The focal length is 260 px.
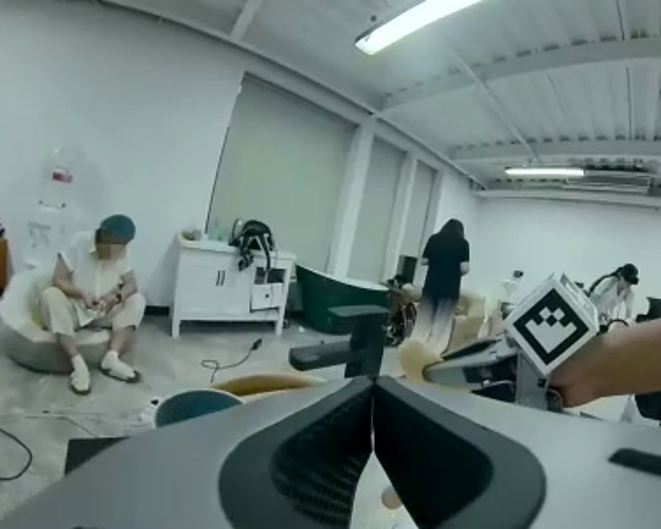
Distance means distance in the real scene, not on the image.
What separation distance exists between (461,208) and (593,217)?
2312mm

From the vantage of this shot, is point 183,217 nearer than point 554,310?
No

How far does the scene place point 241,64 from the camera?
2.236 meters

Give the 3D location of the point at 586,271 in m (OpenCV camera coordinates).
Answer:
(4.069, 0.192, 3.088)

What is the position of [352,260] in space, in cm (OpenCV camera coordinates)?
(29.9, -4.6, 360.6)

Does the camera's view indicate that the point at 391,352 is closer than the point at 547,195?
Yes

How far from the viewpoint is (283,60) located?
2.240 meters

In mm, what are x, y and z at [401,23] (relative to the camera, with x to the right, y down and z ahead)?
(435, -1629, 1324)

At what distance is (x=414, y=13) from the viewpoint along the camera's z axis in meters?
1.200

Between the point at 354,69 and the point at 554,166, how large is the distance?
314.7 cm

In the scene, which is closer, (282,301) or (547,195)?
(282,301)

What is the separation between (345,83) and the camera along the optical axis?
103.65 inches

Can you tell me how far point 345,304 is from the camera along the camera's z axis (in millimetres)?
2676

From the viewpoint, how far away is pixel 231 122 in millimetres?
2432

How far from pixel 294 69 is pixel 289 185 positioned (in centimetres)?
127.3

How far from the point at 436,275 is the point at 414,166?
2.184 meters

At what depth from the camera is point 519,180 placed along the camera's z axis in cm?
385.7

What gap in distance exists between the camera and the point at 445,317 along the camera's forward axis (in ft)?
7.550

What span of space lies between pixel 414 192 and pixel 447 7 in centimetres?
302.4

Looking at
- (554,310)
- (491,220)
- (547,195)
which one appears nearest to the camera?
(554,310)

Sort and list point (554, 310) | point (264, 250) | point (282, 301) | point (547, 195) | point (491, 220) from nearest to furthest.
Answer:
point (554, 310) < point (264, 250) < point (282, 301) < point (547, 195) < point (491, 220)

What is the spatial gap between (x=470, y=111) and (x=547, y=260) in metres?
2.884

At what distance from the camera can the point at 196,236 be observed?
7.566 ft
